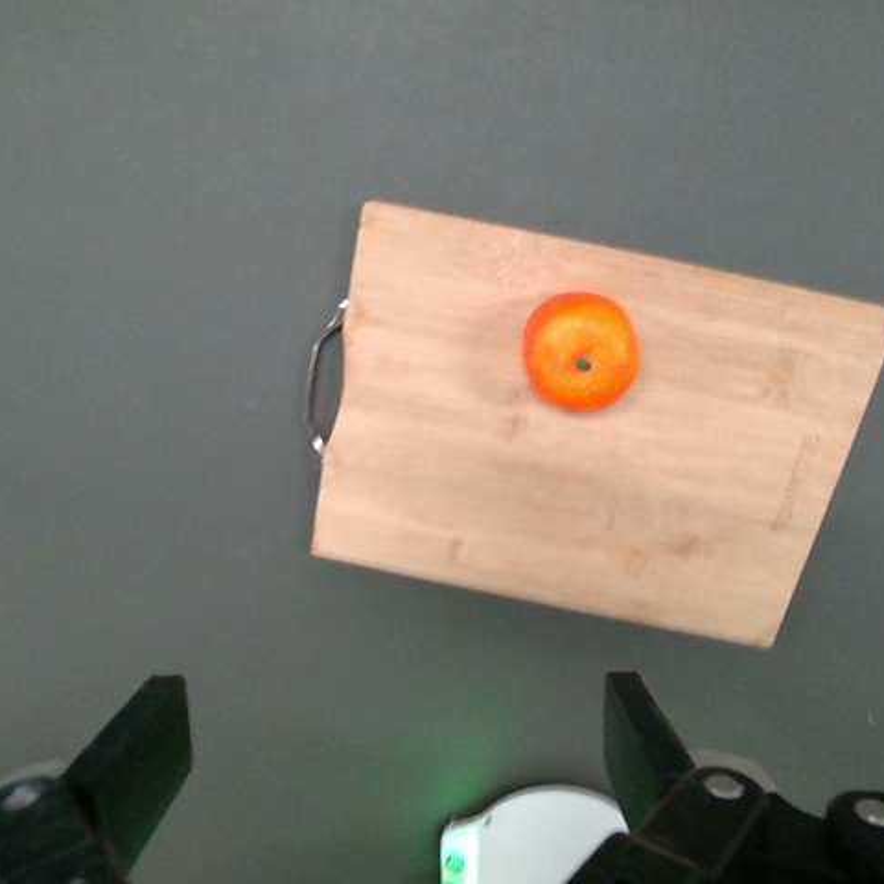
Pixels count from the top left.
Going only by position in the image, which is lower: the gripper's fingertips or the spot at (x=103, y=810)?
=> The spot at (x=103, y=810) is lower in the image.
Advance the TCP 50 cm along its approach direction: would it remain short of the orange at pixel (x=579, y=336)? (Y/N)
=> N
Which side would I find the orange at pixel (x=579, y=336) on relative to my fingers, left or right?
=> Easy: right.
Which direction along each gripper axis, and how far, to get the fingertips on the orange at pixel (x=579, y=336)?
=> Move 8.4 cm to the right, 10.4 cm up and 23.5 cm forward.
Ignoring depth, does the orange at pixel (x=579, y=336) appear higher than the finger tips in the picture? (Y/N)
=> Y.
